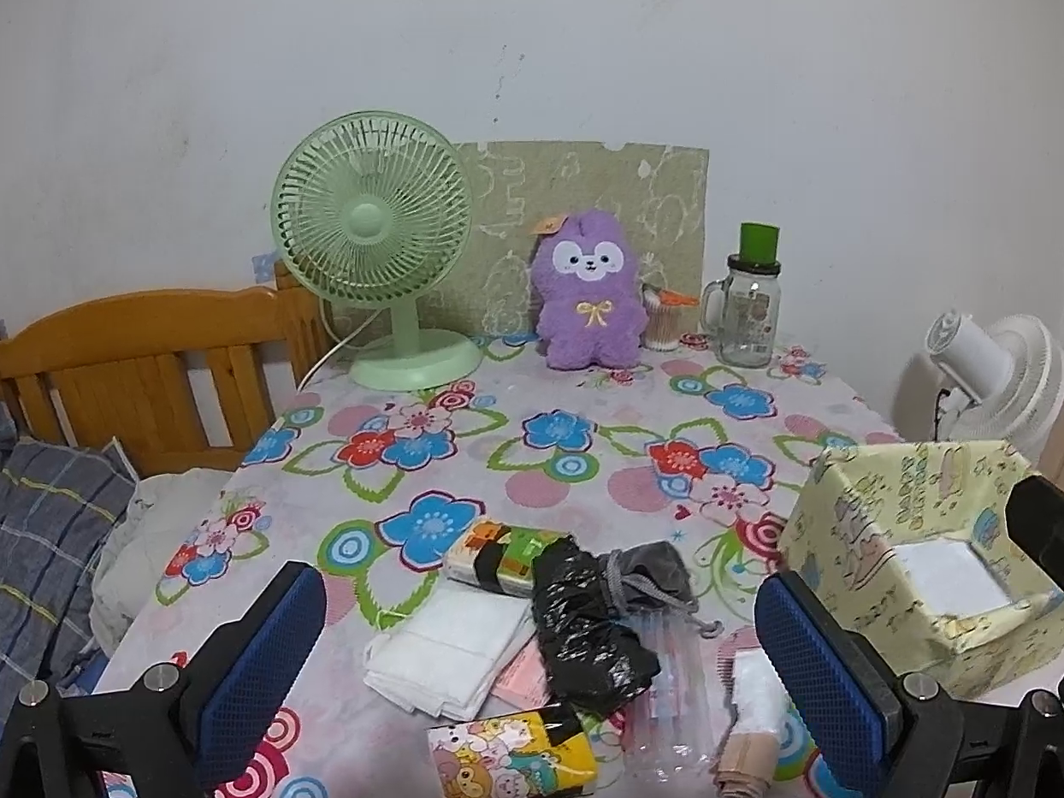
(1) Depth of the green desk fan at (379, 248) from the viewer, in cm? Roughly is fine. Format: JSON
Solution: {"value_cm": 49}
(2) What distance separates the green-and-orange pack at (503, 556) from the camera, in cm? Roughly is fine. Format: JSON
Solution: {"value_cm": 32}
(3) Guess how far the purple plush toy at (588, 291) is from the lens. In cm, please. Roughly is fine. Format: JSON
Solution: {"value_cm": 63}
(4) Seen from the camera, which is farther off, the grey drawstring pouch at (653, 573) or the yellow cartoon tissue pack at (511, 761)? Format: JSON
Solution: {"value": "grey drawstring pouch"}
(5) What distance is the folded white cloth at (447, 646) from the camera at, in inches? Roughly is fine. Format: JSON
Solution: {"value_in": 10}
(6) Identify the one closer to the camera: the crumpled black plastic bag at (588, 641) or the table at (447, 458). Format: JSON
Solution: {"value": "crumpled black plastic bag"}
